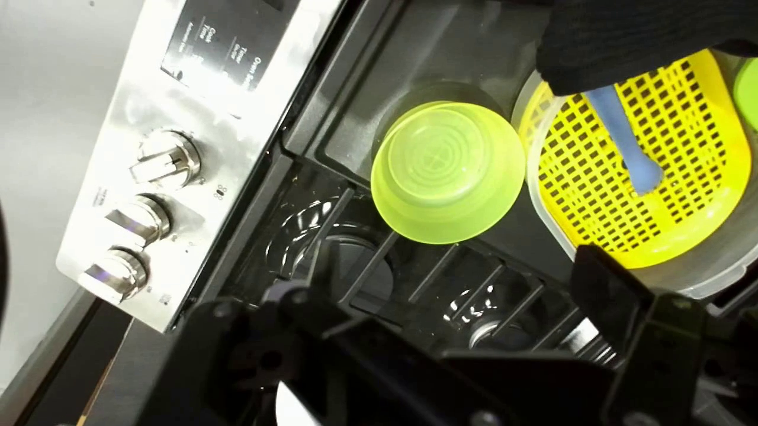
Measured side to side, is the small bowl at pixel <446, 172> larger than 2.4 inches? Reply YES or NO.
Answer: YES
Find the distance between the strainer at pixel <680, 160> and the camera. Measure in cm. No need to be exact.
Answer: Around 37 centimeters.
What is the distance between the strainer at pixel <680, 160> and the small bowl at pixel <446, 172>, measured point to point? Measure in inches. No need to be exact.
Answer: Straight line: 8 inches.
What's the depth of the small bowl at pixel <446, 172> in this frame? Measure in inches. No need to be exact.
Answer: About 15 inches.
